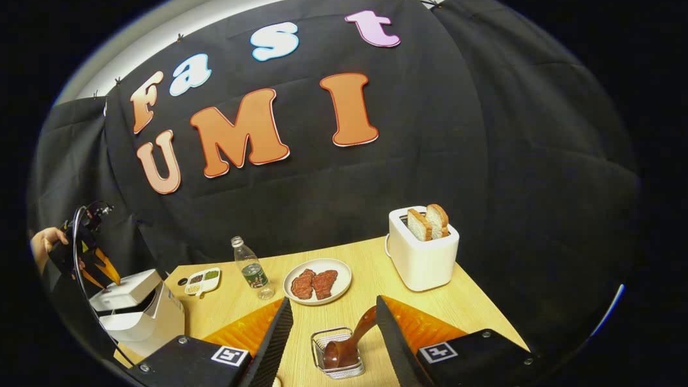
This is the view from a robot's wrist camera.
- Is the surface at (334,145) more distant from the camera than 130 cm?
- No.
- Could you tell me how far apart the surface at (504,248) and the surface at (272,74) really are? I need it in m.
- About 1.187 m.
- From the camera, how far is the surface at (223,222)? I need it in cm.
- About 77.1 cm.
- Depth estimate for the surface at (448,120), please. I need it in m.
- About 0.717 m.
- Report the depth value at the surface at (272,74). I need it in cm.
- About 60.8 cm.
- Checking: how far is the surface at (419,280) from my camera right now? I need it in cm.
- About 42.3 cm.
